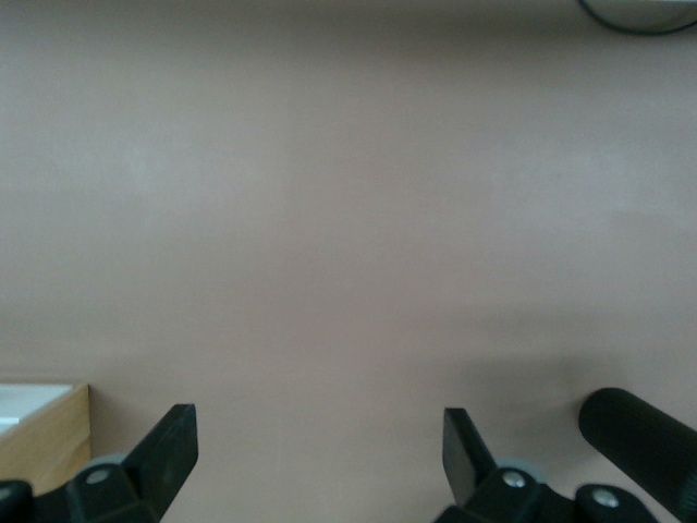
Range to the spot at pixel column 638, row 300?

Somewhere near 60.6 centimeters.

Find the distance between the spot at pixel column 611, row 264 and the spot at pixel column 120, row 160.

The distance is about 69.7 centimeters.

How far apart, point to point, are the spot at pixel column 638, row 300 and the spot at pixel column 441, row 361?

Approximately 30.1 centimeters.

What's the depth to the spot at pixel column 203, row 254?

About 57.5 centimeters from the camera.

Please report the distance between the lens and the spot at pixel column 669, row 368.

Depth: 61.8 centimeters.

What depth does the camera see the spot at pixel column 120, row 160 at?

About 55.9 centimeters from the camera.

